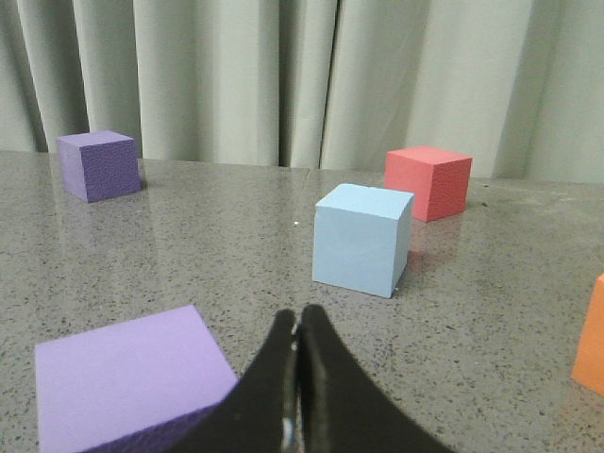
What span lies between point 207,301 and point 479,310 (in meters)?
0.185

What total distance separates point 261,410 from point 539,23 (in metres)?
0.613

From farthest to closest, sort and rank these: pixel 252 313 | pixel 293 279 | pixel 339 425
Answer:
pixel 293 279 → pixel 252 313 → pixel 339 425

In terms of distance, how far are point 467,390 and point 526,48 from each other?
1.510 feet

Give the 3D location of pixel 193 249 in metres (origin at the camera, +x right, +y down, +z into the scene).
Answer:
(-0.089, 0.029, 0.392)

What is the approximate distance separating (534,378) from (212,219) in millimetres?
306

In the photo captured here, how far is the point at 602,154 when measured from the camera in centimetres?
60.4

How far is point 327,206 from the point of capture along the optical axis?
32.7cm

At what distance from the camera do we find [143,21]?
602 mm

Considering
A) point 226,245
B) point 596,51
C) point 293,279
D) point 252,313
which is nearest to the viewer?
point 252,313

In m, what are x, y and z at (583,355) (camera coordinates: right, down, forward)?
(0.150, 0.074, 0.247)

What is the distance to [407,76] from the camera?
609mm

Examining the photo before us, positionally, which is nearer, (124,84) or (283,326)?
(283,326)

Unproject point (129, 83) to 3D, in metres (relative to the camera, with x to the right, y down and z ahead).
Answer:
(-0.244, -0.190, 0.674)

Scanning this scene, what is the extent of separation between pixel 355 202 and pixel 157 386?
21.1 centimetres

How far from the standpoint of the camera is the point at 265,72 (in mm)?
604

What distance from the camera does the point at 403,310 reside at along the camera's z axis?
0.314m

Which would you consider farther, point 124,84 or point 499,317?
point 124,84

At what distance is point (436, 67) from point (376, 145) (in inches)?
4.90

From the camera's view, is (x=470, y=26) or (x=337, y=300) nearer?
(x=337, y=300)

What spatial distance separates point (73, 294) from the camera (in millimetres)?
322

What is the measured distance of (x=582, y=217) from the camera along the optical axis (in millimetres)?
491

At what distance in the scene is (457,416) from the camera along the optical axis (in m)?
0.227
